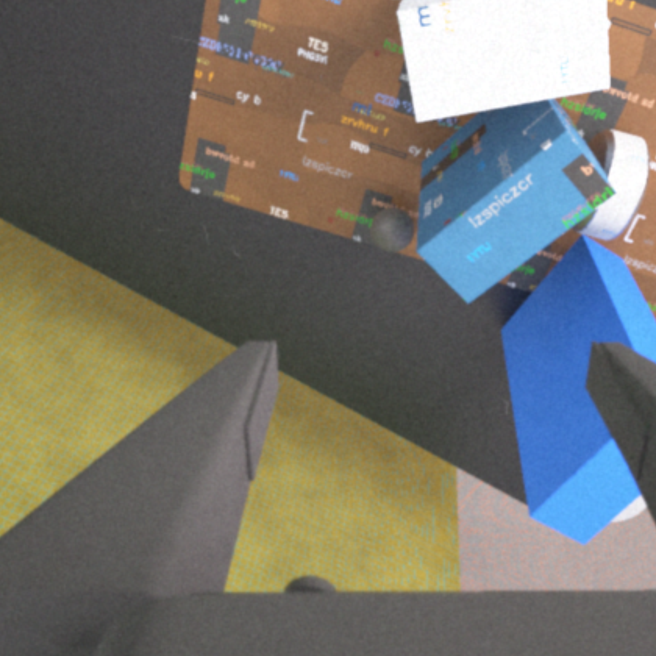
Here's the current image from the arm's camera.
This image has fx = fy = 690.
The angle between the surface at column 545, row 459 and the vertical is 0 degrees.
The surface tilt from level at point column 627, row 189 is 17 degrees.
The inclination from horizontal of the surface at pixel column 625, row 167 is 38 degrees.
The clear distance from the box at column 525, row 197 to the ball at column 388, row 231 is 37 millimeters.
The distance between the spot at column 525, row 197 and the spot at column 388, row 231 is 194 millimeters.
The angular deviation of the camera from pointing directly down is 33 degrees.
